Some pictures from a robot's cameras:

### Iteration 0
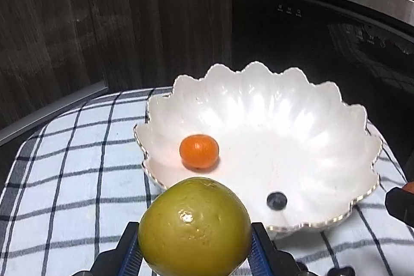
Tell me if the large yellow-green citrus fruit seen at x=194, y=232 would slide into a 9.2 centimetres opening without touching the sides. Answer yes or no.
Yes


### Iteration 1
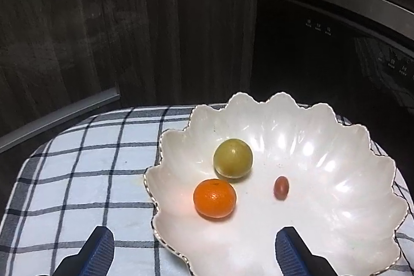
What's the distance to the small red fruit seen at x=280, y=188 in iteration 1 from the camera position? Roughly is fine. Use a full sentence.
The distance from the camera to the small red fruit seen at x=280, y=188 in iteration 1 is 30 centimetres.

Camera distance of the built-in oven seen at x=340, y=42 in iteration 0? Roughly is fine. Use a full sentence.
Along the camera's viewing axis, the built-in oven seen at x=340, y=42 in iteration 0 is 48 centimetres out.

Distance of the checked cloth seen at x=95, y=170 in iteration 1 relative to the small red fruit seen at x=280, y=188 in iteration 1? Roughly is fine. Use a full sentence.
The small red fruit seen at x=280, y=188 in iteration 1 and the checked cloth seen at x=95, y=170 in iteration 1 sit about 25 centimetres from each other.

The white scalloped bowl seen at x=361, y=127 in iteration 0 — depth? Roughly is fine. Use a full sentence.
Relative to the camera, the white scalloped bowl seen at x=361, y=127 in iteration 0 sits at a depth of 28 centimetres.

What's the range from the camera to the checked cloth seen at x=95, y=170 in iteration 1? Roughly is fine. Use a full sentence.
From the lens, the checked cloth seen at x=95, y=170 in iteration 1 is about 35 centimetres away.

